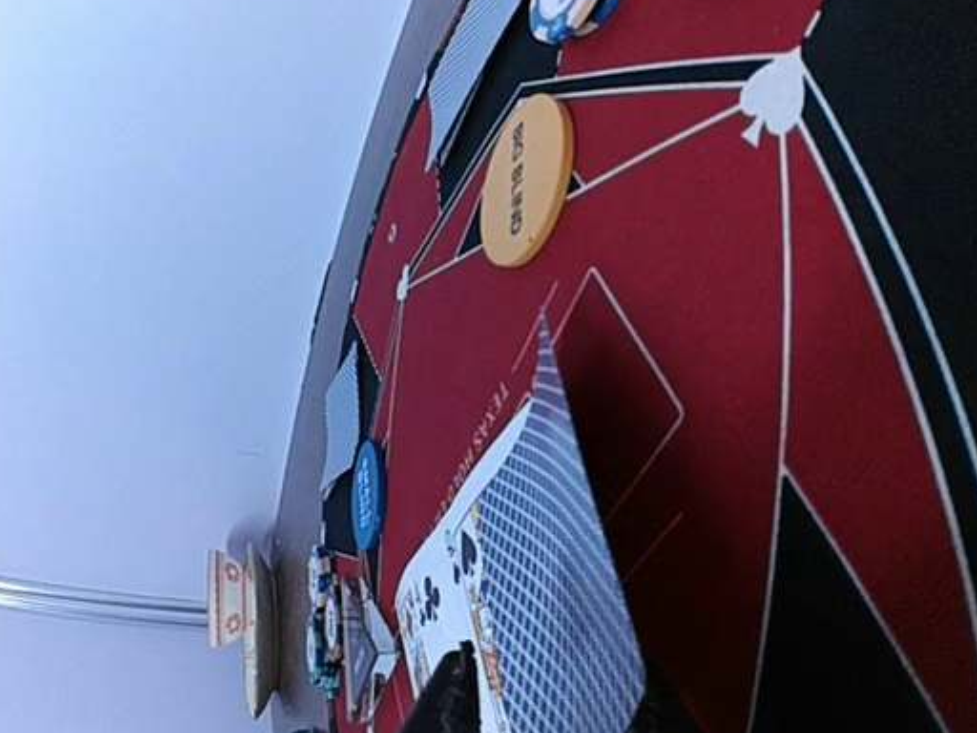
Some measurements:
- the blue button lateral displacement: 7 centimeters to the left.
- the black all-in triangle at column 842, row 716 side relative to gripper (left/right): Right.
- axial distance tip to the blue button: 16 centimeters.
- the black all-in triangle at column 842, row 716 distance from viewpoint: 7 centimeters.
